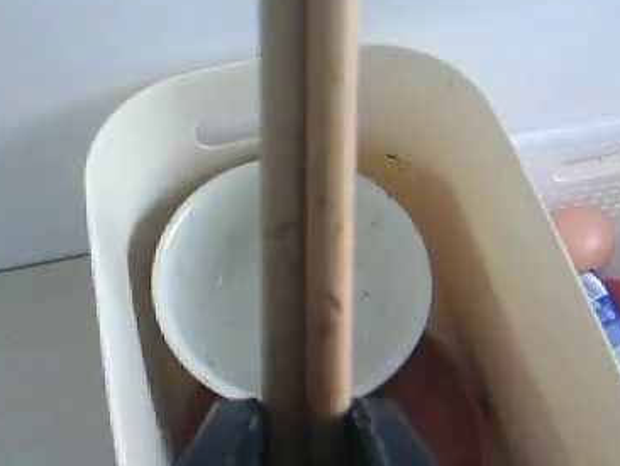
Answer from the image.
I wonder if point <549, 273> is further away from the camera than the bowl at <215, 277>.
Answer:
No
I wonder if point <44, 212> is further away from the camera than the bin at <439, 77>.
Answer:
Yes
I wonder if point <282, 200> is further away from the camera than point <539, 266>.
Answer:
No
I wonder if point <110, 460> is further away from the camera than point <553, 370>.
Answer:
Yes
